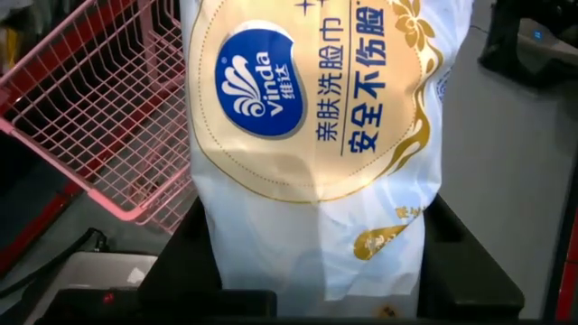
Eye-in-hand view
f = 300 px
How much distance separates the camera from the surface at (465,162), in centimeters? 139.9 centimeters
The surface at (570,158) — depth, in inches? 61.2 inches
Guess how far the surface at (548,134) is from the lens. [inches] 61.3 inches
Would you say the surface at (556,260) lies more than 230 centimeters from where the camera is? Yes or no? No
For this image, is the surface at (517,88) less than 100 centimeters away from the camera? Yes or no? No
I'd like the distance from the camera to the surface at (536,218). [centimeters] 142.4 centimeters
